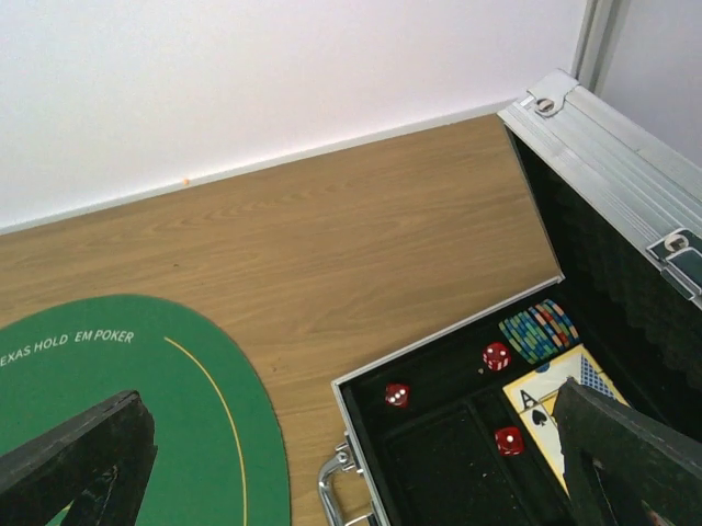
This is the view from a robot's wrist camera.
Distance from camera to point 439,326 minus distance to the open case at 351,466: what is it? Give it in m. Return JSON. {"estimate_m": 0.076}
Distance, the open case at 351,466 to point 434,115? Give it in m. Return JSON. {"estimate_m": 0.416}
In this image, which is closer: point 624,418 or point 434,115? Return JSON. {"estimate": "point 624,418"}
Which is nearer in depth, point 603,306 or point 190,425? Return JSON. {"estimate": "point 603,306"}
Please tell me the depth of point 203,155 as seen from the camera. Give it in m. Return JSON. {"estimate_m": 0.537}
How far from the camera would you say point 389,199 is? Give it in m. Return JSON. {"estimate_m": 0.473}
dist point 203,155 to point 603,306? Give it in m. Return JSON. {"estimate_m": 0.466}
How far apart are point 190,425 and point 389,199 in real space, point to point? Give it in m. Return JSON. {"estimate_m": 0.297}
